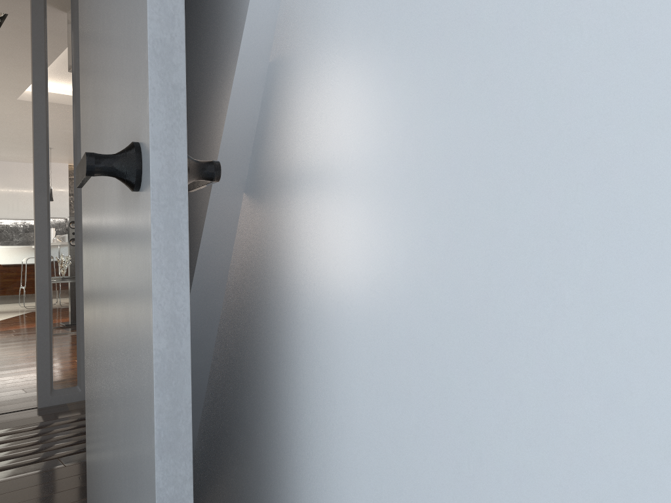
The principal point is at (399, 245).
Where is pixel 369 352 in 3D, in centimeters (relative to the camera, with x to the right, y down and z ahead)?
(-3, 11, 59)

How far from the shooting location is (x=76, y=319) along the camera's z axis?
11.0 feet

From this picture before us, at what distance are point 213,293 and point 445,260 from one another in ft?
2.15

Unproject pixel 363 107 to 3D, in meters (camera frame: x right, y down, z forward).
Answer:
(-0.04, -0.14, 0.59)

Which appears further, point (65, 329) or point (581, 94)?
point (65, 329)

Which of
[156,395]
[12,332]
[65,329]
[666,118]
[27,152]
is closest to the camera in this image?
[666,118]

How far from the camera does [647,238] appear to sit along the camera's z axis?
32cm

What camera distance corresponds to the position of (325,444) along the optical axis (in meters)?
0.68

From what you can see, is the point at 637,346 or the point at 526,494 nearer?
the point at 637,346

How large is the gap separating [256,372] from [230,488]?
0.28 metres

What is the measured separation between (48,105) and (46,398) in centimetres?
165

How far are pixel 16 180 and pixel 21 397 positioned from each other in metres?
8.50

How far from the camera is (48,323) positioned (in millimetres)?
3243

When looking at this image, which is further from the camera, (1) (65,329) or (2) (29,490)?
(1) (65,329)

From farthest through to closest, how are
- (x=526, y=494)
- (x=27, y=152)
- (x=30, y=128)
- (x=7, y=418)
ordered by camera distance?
1. (x=27, y=152)
2. (x=30, y=128)
3. (x=7, y=418)
4. (x=526, y=494)

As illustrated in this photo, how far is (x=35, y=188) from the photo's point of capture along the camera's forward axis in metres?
3.21

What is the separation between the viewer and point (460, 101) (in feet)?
1.50

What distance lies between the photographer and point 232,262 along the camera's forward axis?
0.98 m

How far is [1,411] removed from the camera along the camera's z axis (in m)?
3.15

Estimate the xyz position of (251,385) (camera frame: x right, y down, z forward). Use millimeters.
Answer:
(-232, 220, 908)

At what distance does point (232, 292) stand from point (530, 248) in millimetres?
710

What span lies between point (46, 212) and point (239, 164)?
2923 mm

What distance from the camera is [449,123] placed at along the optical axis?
469mm
